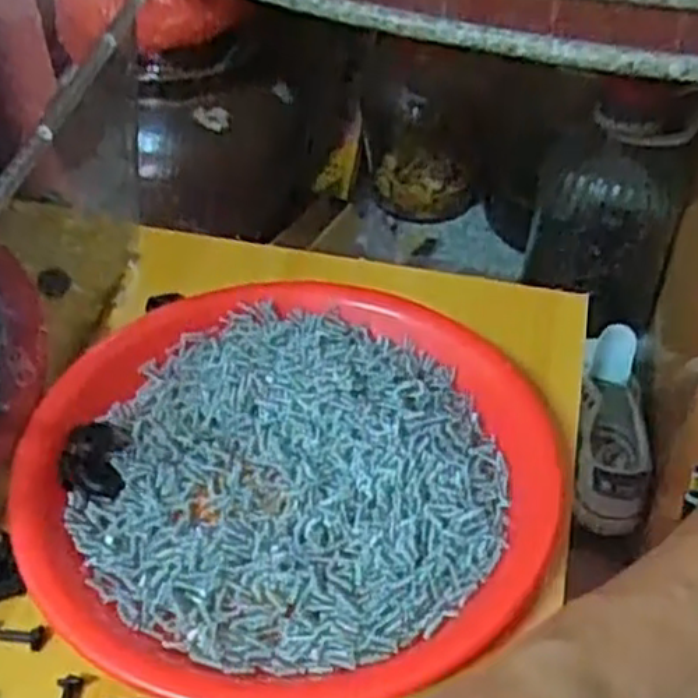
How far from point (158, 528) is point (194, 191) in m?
0.721

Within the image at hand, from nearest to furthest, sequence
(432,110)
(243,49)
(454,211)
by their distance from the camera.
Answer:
1. (243,49)
2. (432,110)
3. (454,211)

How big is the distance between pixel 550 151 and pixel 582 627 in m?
1.088

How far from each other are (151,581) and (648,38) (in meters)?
0.514

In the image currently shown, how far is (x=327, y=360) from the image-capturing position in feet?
1.459

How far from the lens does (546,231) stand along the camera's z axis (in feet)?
3.975

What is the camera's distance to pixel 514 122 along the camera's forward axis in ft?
3.992

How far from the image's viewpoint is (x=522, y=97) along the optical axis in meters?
1.141

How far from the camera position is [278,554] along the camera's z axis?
1.269 ft

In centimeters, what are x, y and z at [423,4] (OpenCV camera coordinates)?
(5.2, -23.9, 67.3)

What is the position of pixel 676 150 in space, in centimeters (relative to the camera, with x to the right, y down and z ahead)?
(34.6, -20.9, 101.5)

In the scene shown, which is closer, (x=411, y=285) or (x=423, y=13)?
(x=411, y=285)

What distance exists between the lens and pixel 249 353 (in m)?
0.459

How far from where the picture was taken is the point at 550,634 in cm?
26.7

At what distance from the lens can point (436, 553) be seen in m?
0.384

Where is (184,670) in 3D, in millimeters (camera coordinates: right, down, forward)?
(-60, 118, 344)

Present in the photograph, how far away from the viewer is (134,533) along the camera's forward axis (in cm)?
39.7

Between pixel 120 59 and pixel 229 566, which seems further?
pixel 120 59

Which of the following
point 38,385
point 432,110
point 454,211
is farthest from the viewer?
point 454,211

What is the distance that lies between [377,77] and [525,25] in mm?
533

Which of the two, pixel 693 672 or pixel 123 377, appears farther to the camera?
pixel 123 377

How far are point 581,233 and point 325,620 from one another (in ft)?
2.869

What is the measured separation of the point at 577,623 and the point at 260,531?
15.9 cm
